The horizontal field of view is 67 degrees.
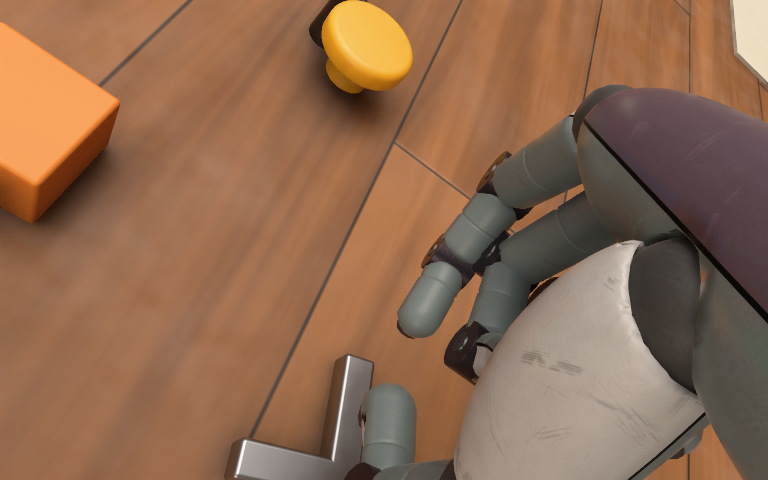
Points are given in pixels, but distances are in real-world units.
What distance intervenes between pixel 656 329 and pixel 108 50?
0.804 feet

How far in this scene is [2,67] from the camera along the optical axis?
189 millimetres

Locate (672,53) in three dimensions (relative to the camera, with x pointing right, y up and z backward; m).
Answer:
(0.282, 0.182, -0.572)

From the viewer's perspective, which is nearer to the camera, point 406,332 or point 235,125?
point 406,332

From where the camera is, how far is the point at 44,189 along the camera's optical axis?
188 millimetres

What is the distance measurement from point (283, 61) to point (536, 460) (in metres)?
0.25

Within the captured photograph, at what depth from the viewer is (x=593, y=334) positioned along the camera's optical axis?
0.264 feet

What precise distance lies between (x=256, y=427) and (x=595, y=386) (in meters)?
0.16

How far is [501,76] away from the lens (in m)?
0.40

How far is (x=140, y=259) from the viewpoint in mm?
218

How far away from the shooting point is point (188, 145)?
24.8 centimetres

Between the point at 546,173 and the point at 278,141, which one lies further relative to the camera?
the point at 278,141

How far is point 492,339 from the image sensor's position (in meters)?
0.15

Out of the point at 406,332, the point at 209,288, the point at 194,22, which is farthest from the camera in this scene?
the point at 194,22

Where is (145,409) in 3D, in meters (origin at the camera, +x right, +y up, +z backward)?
(-0.081, -0.057, -0.198)

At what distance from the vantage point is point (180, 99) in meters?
0.26

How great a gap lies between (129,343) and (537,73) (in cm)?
33.4

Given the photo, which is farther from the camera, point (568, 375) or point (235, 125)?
point (235, 125)

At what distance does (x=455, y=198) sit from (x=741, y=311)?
0.26 m

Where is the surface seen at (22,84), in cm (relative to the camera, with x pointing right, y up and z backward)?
(-11.7, 5.1, -19.0)

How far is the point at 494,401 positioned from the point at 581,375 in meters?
0.02

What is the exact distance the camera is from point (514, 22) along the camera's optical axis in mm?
434

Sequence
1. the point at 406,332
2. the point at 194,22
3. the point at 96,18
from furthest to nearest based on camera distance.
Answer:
the point at 194,22, the point at 96,18, the point at 406,332
